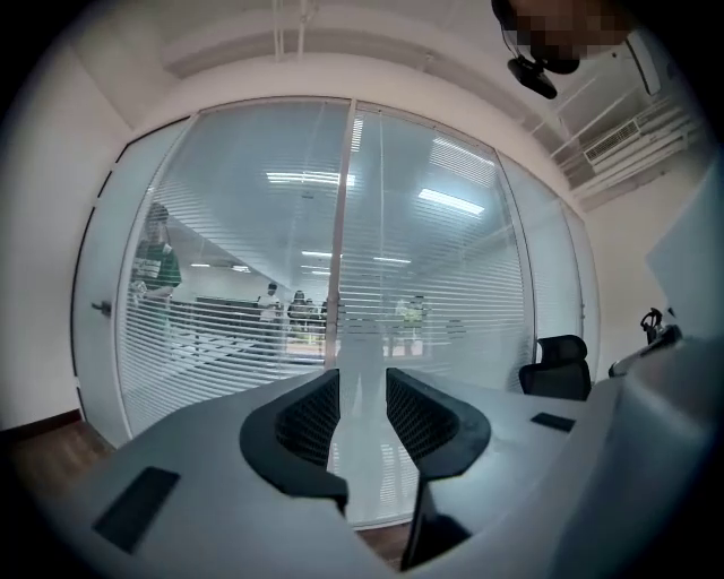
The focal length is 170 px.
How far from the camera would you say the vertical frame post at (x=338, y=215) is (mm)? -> ~572 millimeters
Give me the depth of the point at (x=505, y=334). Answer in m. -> ~0.65 meters
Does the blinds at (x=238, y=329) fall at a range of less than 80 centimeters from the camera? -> Yes
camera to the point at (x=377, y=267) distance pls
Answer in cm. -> ~58 centimeters
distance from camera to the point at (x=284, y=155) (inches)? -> ~22 inches
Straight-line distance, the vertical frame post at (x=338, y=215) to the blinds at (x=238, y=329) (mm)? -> ~511 millimeters
